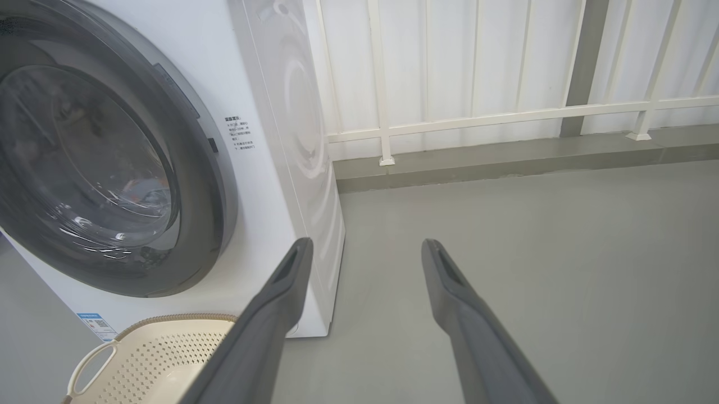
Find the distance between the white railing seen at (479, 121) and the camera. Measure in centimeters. About 129.4 cm
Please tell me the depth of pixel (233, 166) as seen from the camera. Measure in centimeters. About 42.7 cm
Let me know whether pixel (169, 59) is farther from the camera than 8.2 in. Yes
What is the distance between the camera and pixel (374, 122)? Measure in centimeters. About 137.5 cm
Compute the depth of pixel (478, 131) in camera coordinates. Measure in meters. About 1.388 m
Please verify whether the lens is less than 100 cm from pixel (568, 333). Yes
